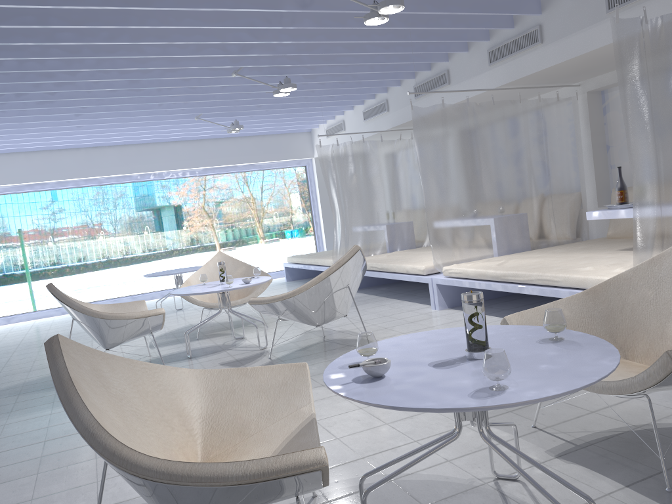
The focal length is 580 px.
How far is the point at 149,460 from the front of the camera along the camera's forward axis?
4.29 feet

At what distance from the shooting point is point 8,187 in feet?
27.9

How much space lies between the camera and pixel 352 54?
18.0ft

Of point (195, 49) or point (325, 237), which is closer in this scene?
point (195, 49)

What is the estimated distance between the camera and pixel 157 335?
5.89 meters

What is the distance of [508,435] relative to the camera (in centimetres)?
240

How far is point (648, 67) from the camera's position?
10.8 feet

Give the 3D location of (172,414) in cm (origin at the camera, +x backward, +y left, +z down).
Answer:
(-191, 53, 53)

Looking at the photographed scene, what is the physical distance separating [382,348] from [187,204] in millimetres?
9721

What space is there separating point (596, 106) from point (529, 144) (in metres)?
0.90

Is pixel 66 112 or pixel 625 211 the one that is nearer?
pixel 625 211

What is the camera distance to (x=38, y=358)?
5.47 m

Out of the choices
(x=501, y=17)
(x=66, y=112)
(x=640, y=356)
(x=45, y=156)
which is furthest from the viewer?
(x=45, y=156)

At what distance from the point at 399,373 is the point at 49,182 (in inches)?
334

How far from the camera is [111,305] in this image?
16.0ft

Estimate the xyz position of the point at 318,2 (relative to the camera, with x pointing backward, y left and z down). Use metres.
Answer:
(-4.19, 0.13, -1.79)

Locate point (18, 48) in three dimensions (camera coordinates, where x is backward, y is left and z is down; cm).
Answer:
(-437, 238, -153)

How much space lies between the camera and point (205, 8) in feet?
12.7

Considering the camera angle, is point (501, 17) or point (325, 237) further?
point (325, 237)

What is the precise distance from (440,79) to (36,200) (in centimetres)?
740

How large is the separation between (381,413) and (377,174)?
5017 mm

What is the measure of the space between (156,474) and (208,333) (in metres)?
4.43

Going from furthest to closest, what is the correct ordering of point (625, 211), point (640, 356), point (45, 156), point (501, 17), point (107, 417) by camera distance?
1. point (45, 156)
2. point (501, 17)
3. point (625, 211)
4. point (640, 356)
5. point (107, 417)
